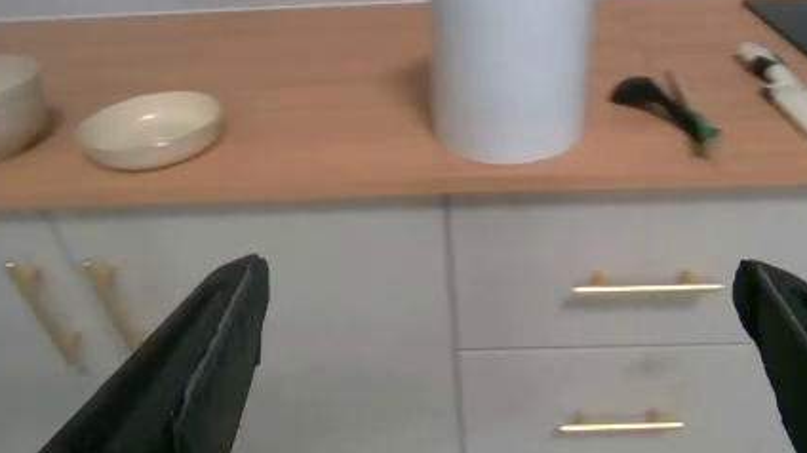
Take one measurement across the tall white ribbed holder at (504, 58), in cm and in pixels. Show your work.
True span ≈ 12.8 cm
Endpoints: (434, 58), (587, 58)
Apparent span = 587 − 434 = 153 px
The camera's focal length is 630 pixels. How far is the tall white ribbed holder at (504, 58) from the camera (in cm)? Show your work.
Depth = focal length × true span ÷ apparent span = 630 × 12.8 ÷ 153 = 52.7 cm
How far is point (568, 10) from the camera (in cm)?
49.1
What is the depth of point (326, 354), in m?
0.710
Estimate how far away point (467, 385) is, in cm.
73.7
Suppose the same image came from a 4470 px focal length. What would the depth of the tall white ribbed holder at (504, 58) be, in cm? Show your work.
Depth = focal length × true span ÷ apparent span = 4470 × 12.8 ÷ 153 = 374.0 cm
